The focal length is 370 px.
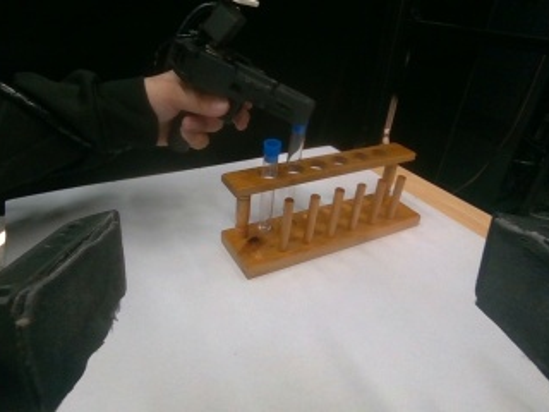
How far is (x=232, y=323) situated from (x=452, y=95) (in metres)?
1.375

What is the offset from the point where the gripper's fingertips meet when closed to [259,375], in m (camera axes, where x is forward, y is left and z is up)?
(0.165, 0.016, -0.120)

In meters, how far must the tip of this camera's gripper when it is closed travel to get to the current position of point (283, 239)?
0.266

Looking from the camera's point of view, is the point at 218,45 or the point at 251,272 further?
the point at 251,272

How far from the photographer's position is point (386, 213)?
1.489 ft

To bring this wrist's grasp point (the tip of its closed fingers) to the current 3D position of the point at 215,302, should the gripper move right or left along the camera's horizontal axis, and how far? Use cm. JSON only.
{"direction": "left", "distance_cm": 5.9}

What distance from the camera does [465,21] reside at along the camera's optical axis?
3.949 feet

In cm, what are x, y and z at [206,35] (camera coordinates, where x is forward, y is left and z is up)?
(33.0, 6.1, 15.3)

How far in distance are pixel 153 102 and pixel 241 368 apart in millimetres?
250

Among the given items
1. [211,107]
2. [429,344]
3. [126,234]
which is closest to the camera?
[429,344]

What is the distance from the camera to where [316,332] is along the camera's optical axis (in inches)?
12.47

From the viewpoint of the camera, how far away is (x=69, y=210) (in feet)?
1.458

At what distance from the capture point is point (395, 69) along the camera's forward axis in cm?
143.5

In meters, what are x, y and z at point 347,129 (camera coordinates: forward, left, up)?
(1.638, -0.316, 0.333)

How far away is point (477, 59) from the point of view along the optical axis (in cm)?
129.3

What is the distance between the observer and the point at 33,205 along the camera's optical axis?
1.472 ft

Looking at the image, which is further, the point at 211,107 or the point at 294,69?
the point at 294,69

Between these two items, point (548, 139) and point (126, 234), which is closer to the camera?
point (126, 234)

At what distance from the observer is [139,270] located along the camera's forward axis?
36.4cm

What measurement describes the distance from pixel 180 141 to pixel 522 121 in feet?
4.484

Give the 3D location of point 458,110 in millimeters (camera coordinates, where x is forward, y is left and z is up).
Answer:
(1399, -682, 353)

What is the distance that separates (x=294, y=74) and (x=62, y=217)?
1.079 meters

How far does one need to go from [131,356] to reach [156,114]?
0.219 m

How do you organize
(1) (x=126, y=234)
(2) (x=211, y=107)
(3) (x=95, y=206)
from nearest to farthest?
(2) (x=211, y=107)
(1) (x=126, y=234)
(3) (x=95, y=206)

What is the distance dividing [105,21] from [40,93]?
1.986 ft

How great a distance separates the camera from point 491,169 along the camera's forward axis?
1.467 meters

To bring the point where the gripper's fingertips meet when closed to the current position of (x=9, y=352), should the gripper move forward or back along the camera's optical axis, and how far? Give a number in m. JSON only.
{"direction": "back", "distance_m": 0.058}
